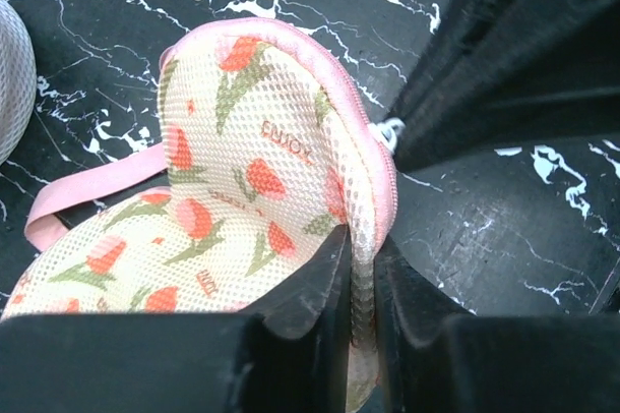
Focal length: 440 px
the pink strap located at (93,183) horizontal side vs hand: left
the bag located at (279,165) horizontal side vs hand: left
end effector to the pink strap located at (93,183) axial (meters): 0.097
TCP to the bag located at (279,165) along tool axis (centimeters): 2.5
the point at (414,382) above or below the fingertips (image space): below
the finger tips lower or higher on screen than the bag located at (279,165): lower
